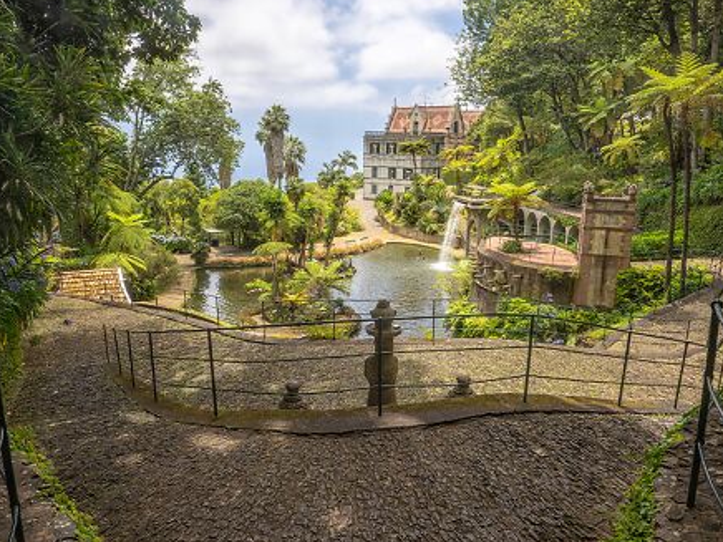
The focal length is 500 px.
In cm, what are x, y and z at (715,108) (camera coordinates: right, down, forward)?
(972, -444, 1362)

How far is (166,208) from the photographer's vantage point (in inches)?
1665

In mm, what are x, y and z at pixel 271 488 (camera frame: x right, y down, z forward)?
(-829, 2015, 4658)

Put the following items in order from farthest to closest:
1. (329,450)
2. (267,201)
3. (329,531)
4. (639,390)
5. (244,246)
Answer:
(244,246), (267,201), (639,390), (329,450), (329,531)

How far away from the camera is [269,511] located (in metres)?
4.35

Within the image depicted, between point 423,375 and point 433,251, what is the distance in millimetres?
32218

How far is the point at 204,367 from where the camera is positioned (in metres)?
9.64

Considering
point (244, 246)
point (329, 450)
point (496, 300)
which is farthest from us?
point (244, 246)

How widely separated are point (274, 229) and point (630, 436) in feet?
85.7

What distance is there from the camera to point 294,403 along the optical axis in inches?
261

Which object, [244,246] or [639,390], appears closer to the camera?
[639,390]

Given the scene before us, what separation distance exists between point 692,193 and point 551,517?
23292mm

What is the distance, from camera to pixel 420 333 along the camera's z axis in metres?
19.0

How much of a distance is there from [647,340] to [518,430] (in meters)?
8.83

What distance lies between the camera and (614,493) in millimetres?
4385

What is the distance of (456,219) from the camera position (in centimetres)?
3757

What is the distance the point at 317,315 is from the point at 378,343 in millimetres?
13942

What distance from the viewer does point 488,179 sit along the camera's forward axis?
35.3 m

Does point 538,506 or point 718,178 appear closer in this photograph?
point 538,506

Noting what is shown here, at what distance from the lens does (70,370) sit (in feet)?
28.4

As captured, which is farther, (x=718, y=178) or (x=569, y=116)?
(x=569, y=116)

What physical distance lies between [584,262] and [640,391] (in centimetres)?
1015

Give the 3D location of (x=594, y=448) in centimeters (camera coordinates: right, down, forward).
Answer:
(238, 181, 504)
